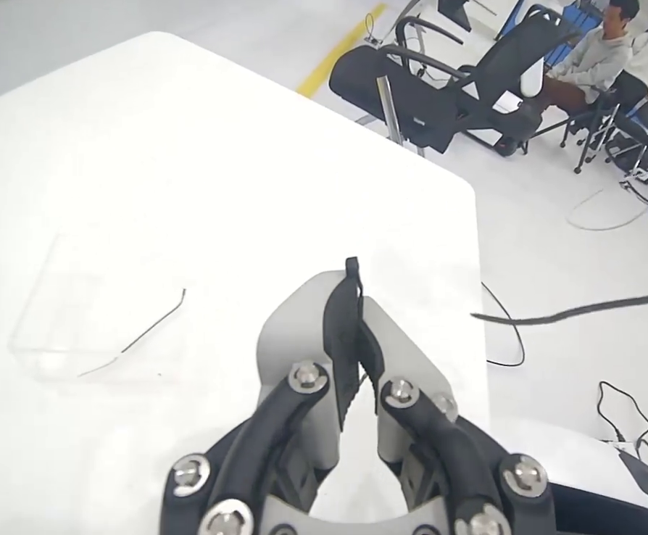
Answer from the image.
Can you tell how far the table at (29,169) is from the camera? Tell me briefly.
The estimated depth of the table at (29,169) from the camera is 0.336 metres.
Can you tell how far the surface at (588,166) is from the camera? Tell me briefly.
The estimated depth of the surface at (588,166) from the camera is 2.818 metres.
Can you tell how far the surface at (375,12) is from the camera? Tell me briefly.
The estimated depth of the surface at (375,12) from the camera is 3.541 metres.
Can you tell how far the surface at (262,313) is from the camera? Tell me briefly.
The estimated depth of the surface at (262,313) from the camera is 0.319 metres.
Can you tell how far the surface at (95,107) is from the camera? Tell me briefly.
The estimated depth of the surface at (95,107) from the camera is 0.422 metres.
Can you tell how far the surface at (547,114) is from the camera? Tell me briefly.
The estimated depth of the surface at (547,114) from the camera is 2.799 metres.
